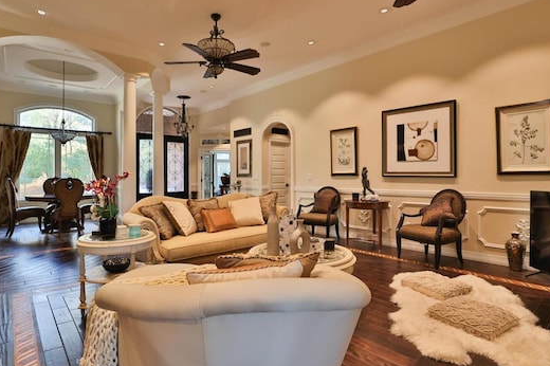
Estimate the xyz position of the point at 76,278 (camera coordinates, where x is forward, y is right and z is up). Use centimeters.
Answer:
(351, -222, -107)

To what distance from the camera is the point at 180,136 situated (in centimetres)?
1015

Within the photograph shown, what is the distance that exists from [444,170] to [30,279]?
17.4 feet

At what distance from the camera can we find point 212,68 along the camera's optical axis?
13.6 feet

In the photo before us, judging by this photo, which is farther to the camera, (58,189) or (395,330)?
(58,189)

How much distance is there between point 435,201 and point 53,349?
444 cm

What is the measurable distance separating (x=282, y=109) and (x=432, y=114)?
307 cm

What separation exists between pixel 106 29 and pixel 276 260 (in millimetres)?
4667

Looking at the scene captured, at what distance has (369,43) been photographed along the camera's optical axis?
528 centimetres

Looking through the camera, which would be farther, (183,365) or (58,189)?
(58,189)

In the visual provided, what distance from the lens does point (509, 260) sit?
392 centimetres

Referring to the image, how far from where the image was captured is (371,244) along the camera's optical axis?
5199 millimetres

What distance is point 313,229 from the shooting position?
19.2 feet

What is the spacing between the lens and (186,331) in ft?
3.27

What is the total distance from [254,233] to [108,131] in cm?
690

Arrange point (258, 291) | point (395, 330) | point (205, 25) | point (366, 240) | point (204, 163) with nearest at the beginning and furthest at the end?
1. point (258, 291)
2. point (395, 330)
3. point (205, 25)
4. point (366, 240)
5. point (204, 163)

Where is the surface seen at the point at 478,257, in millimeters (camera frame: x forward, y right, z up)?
(4320, 2615, -958)

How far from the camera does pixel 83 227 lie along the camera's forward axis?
616 cm

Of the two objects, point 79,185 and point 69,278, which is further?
point 79,185

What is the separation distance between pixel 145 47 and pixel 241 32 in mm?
1676

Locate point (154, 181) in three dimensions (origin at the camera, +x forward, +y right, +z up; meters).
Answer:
(5.50, -2.09, 0.03)

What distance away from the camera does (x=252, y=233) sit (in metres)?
3.85

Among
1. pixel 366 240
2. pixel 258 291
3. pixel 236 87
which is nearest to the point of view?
pixel 258 291
